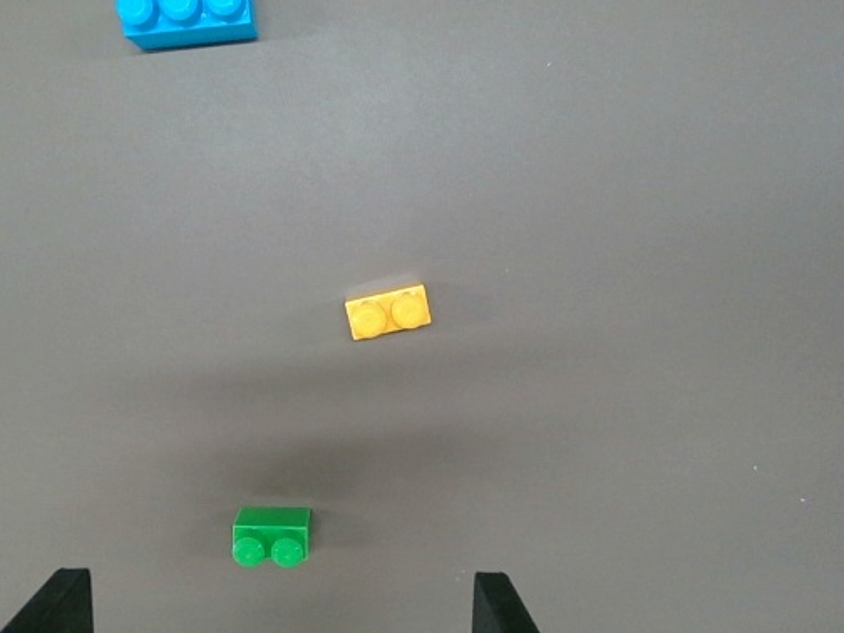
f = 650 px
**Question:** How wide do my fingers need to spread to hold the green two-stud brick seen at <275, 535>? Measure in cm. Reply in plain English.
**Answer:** 4 cm or so.

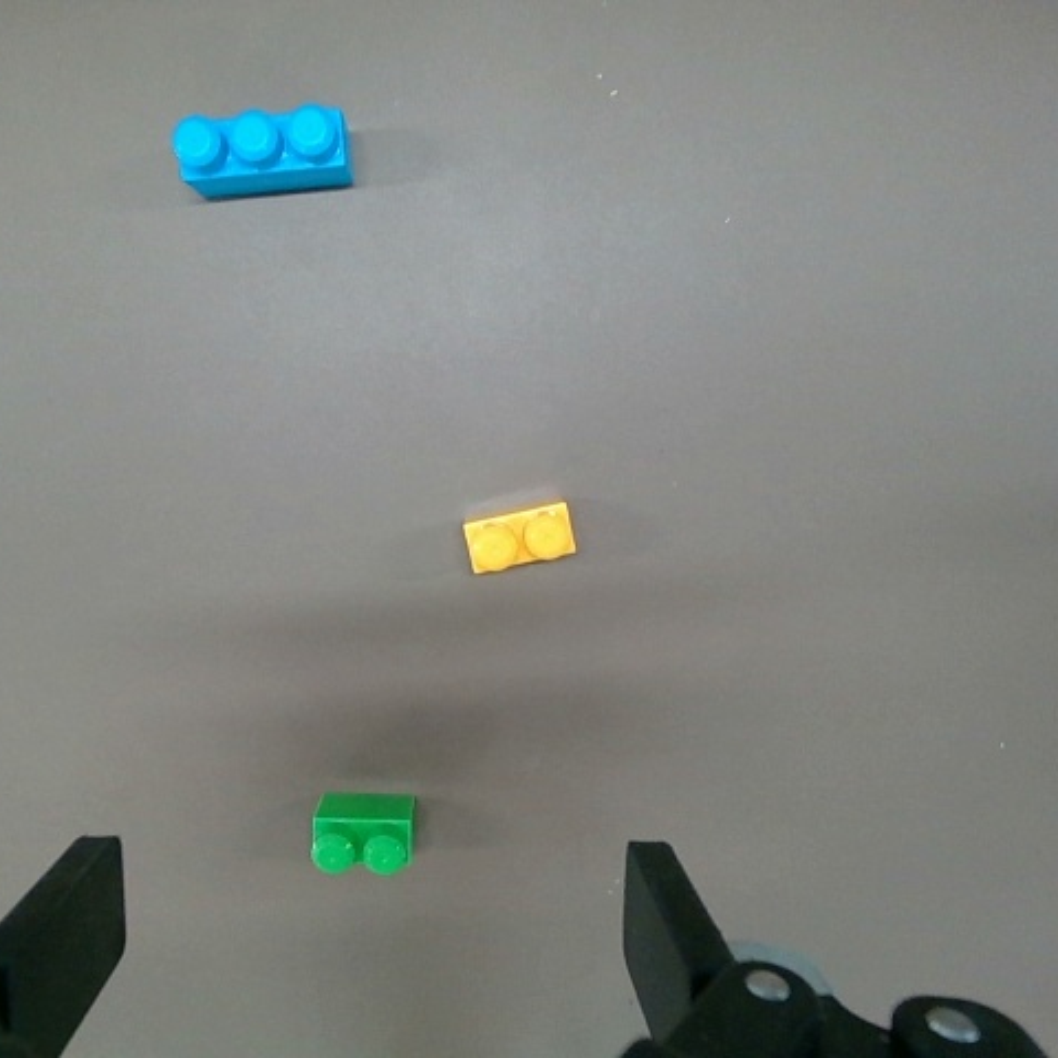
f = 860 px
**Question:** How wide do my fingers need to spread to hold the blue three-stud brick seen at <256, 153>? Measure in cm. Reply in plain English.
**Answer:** 5 cm or so.

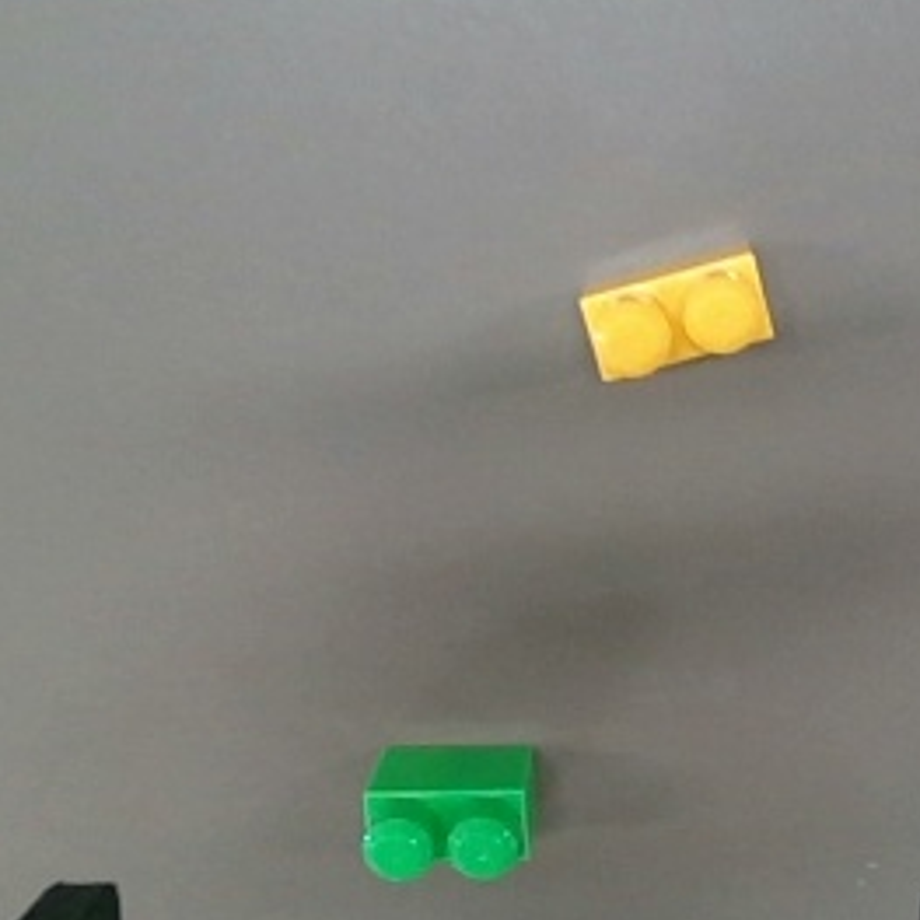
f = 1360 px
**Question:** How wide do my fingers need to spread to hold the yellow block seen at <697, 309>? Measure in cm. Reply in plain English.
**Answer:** 3 cm or so.

